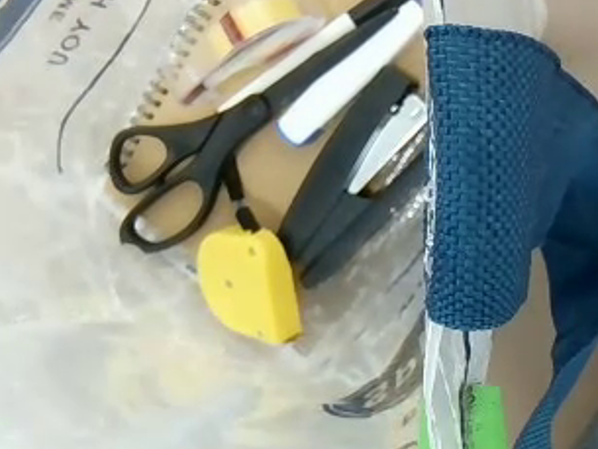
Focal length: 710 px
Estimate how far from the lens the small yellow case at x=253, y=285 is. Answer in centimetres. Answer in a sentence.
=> The small yellow case at x=253, y=285 sits 35.8 centimetres from the camera.
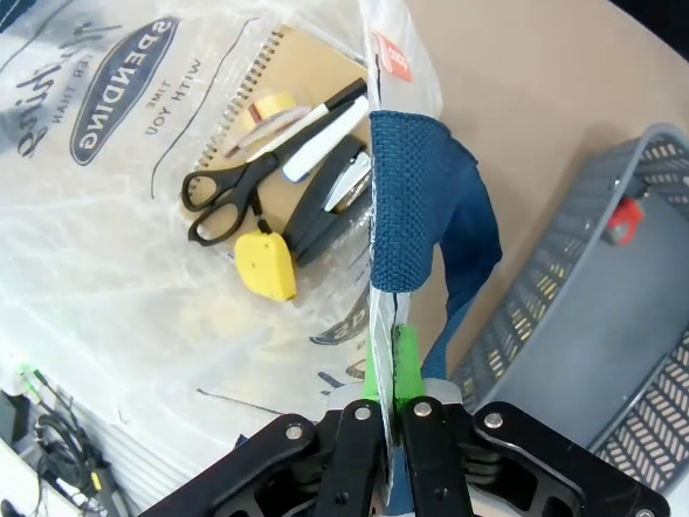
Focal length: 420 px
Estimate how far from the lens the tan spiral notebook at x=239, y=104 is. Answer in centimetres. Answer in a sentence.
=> The tan spiral notebook at x=239, y=104 sits 38.4 centimetres from the camera.
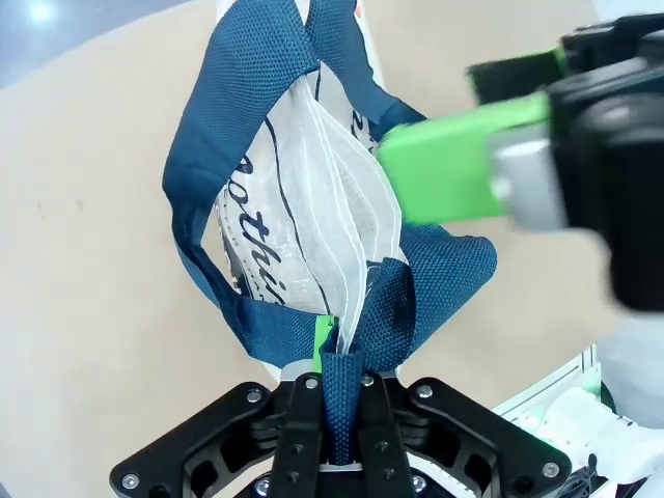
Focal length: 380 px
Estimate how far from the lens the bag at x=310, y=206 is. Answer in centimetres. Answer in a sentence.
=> The bag at x=310, y=206 sits 12.0 centimetres from the camera.
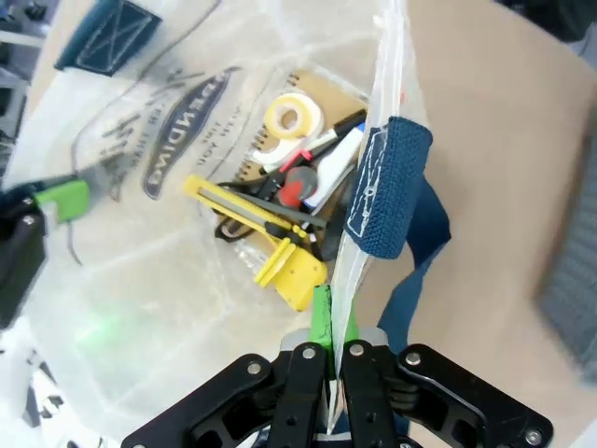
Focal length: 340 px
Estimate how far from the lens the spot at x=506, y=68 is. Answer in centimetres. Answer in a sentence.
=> The spot at x=506, y=68 sits 30.1 centimetres from the camera.
